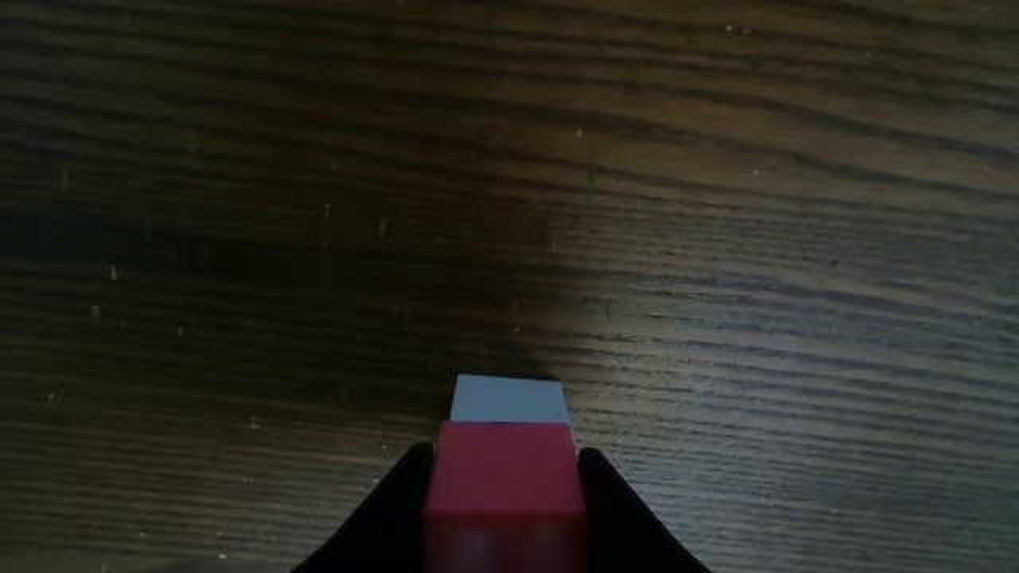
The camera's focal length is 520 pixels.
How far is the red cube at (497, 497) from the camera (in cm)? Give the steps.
Physical span ≈ 2.3 cm
Edges: (427, 497), (581, 497)
Span in pixels = 581 − 427 = 154 px
Depth = focal length × physical span ÷ span in pixels = 520 × 2.3 ÷ 154 = 7.8 cm
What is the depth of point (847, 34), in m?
0.111
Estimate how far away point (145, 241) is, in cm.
12.0
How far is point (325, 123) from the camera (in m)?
0.115
